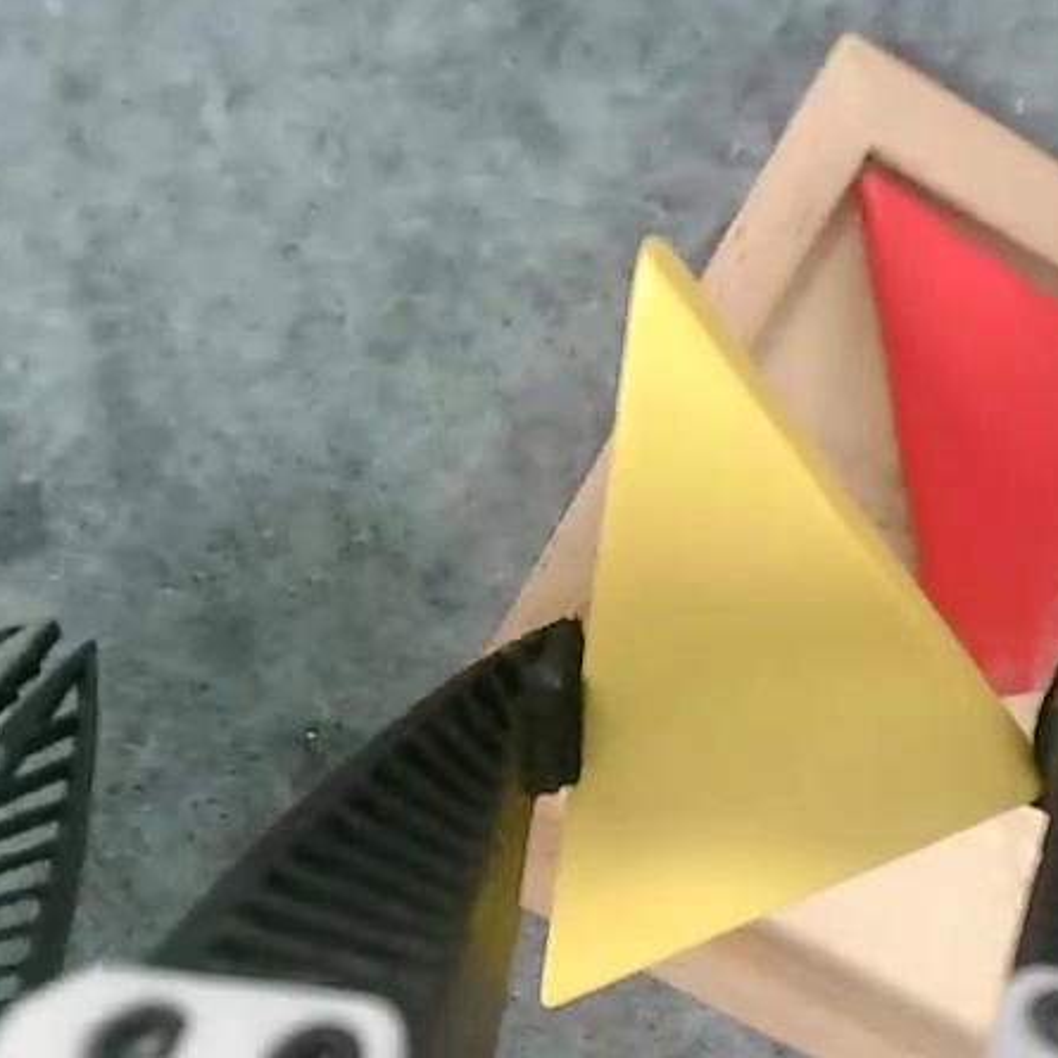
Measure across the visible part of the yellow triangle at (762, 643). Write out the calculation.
Actual size ≈ 4.0 cm
Edges: (588, 622), (975, 670)
Apparent size = sqrt((975 - 588)^2 + (670 - 622)^2) = 390 px
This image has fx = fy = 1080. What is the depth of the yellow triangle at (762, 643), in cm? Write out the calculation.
Distance from the camera = focal length * actual size / apparent size = 1080 * 4.0 / 390 = 11.1 cm
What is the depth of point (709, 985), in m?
0.155
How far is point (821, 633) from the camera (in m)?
0.108
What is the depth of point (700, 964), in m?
0.155
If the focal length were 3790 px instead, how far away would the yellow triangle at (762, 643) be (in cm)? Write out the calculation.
Distance from the camera = focal length * actual size / apparent size = 3790 * 4.0 / 390 = 38.9 cm
